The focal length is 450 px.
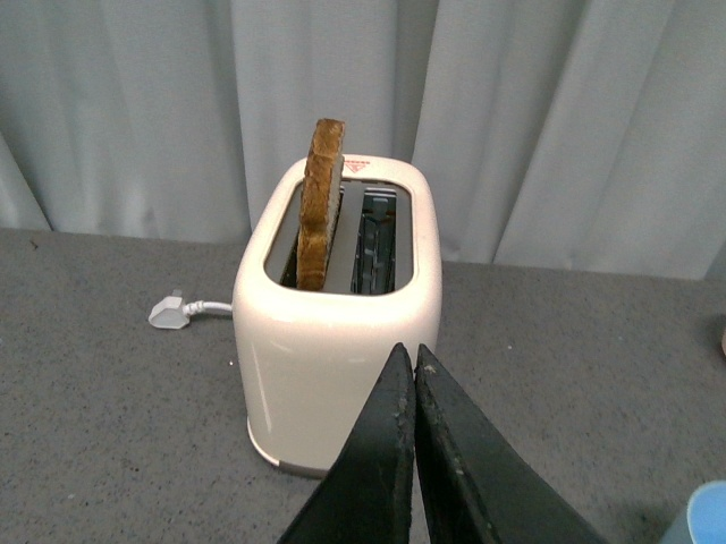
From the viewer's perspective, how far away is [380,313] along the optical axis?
237 mm

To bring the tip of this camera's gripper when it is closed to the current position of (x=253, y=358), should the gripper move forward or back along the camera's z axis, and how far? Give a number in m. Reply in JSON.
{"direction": "forward", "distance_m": 0.162}

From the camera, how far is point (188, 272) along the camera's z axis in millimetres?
521

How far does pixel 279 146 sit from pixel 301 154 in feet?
0.080

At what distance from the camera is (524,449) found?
362mm

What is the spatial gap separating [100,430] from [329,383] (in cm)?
21.8

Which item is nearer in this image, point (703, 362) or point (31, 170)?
point (703, 362)

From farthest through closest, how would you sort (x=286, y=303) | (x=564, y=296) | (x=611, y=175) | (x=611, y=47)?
(x=564, y=296) → (x=611, y=175) → (x=611, y=47) → (x=286, y=303)

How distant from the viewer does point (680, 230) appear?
0.516 m

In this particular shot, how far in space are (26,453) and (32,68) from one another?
386 mm

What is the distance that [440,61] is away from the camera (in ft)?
1.358

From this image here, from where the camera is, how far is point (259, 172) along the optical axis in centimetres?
50.7

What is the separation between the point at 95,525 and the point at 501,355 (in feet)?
1.177

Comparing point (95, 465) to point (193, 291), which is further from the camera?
point (193, 291)

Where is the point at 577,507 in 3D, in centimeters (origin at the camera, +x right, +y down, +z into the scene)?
(15.7, 16.7, 32.7)

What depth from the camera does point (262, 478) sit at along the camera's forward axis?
329 mm

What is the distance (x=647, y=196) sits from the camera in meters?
0.494

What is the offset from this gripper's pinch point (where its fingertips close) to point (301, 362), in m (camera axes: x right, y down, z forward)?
(-0.043, 0.025, 0.149)

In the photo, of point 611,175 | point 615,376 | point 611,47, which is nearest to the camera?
point 611,47

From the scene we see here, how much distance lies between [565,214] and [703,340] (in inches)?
7.74

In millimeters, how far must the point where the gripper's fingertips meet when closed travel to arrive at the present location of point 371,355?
145

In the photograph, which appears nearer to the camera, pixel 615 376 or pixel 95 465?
pixel 95 465

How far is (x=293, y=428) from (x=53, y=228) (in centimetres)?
48.9

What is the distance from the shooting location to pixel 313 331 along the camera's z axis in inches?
9.36

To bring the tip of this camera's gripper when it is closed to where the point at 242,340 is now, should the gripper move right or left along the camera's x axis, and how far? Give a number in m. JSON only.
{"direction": "left", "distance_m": 0.078}

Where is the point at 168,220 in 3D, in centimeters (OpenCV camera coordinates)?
(-24.1, -7.2, 56.1)

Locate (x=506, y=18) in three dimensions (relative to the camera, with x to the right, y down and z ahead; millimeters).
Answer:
(129, -233, 402)
